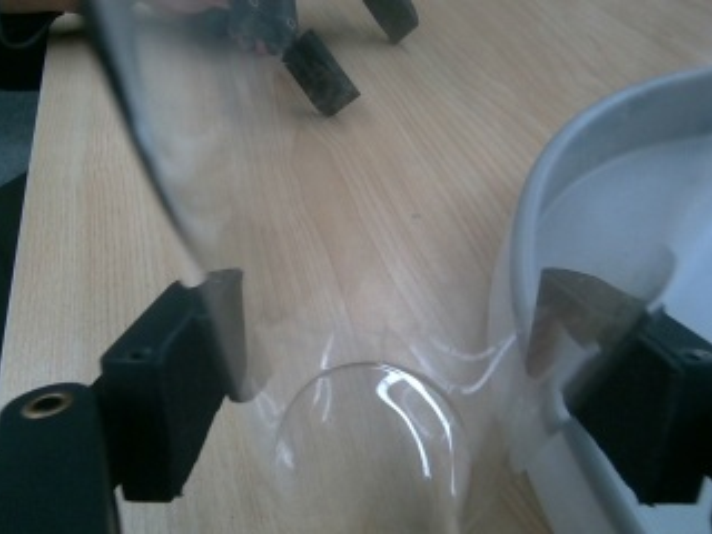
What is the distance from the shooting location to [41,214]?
203 millimetres

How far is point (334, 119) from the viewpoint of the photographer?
0.255 metres

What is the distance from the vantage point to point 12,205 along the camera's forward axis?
0.327 metres

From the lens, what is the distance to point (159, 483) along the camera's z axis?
0.072m

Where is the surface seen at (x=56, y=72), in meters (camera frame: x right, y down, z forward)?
(-0.177, -0.115, 0.281)

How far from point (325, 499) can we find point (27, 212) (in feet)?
0.588

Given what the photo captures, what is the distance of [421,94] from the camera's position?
0.896 feet

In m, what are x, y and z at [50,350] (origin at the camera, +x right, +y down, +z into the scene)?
(-0.104, 0.028, 0.161)

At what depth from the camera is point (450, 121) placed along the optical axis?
256mm

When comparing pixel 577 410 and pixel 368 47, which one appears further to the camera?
pixel 368 47

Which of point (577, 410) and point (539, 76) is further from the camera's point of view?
point (539, 76)

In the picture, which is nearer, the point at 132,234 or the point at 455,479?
the point at 455,479

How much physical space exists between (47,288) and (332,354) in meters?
0.111

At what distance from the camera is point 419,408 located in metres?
0.144

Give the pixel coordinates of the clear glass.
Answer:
[368, 446]

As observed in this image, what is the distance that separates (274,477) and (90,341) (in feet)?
0.282

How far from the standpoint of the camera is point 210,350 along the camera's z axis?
86mm

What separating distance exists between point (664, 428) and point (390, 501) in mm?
67
